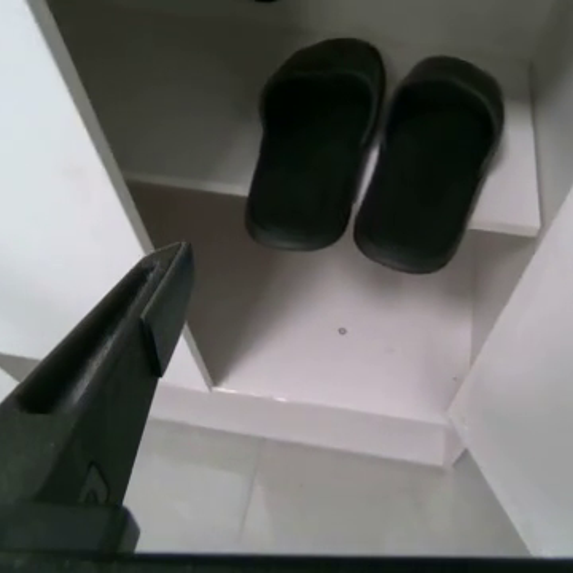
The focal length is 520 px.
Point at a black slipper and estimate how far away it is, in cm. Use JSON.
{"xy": [322, 94], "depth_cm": 35.3}
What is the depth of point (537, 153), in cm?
35.3
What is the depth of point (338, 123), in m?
0.345
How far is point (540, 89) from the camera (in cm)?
37.2
